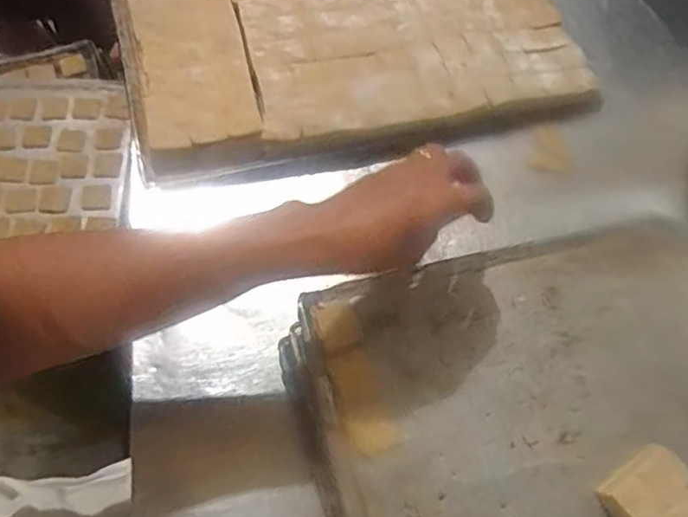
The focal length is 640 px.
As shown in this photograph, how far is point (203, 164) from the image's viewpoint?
57.0cm

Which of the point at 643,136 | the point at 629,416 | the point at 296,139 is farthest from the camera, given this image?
the point at 643,136

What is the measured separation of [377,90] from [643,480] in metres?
0.39

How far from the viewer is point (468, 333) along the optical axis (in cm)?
49.1

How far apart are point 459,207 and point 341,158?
0.662 feet

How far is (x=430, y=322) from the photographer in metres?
0.49

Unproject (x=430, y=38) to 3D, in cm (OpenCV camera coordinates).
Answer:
(8.6, -21.7, 62.7)

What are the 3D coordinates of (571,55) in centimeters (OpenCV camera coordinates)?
(22.8, -20.3, 63.0)

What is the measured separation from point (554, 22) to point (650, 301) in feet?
1.02

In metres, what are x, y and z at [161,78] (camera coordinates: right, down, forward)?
(-0.164, -0.163, 0.585)

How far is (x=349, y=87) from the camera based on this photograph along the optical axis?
0.60 meters

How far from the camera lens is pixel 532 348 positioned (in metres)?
0.49

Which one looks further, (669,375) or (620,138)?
(620,138)

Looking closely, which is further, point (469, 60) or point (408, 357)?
point (469, 60)

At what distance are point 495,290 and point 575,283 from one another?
0.07 meters

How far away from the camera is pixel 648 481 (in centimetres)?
42.1

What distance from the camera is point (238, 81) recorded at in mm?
596

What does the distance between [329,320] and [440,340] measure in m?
0.09

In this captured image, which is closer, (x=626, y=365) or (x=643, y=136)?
(x=626, y=365)

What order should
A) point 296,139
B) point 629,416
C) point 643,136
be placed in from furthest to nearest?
1. point 643,136
2. point 296,139
3. point 629,416

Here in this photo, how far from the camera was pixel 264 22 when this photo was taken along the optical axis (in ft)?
2.05

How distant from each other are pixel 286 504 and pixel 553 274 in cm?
27.0

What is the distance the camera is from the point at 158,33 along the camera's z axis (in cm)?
61.3
